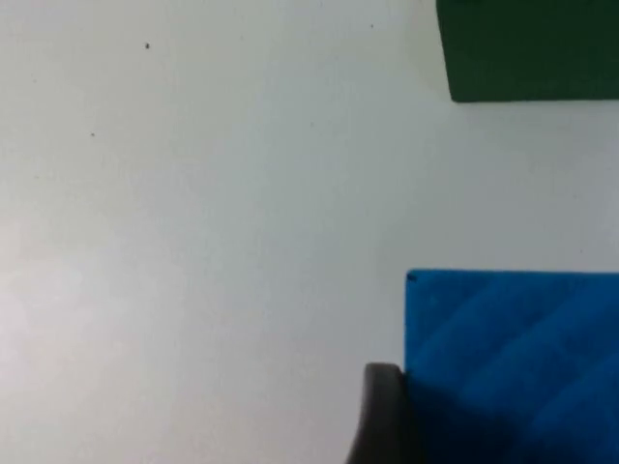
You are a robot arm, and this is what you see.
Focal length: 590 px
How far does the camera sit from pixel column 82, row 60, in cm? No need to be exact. 24 cm.
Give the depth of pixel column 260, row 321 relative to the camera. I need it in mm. 188 mm.
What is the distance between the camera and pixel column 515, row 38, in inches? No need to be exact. 6 in.
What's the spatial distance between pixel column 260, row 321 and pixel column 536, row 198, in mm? 91 mm.
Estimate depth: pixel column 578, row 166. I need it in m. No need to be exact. 0.17 m.
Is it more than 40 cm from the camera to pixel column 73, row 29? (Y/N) N.
